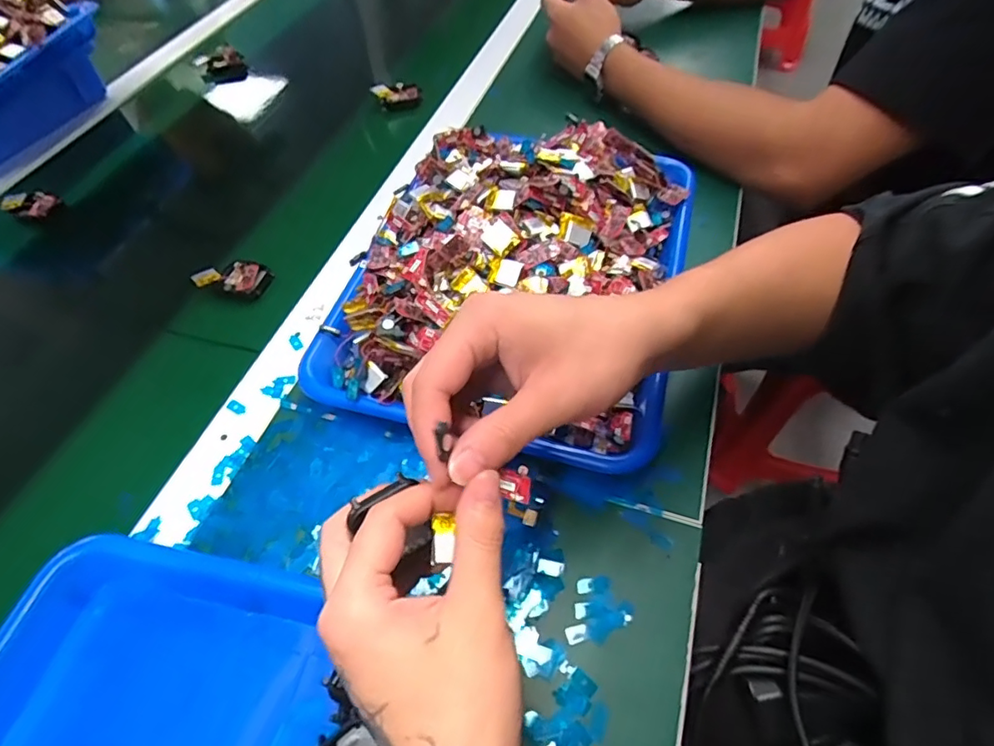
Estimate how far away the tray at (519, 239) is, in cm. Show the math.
Edge pixels: (304, 354), (661, 440)
Actual size ≈ 29.1 cm
Size in the image = √((661 − 304)² + (440 − 354)²) = 367 px
Focal length ≈ 550 px
Depth = focal length × actual size ÷ size in the image = 550 × 29.1 ÷ 367 = 43.6 cm
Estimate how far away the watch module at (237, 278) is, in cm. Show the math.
Edge pixels: (195, 272), (266, 289)
Actual size ≈ 6.4 cm
Size in the image = √((266 − 195)² + (289 − 272)²) = 73 px
Depth = focal length × actual size ÷ size in the image = 550 × 6.4 ÷ 73 = 48.2 cm
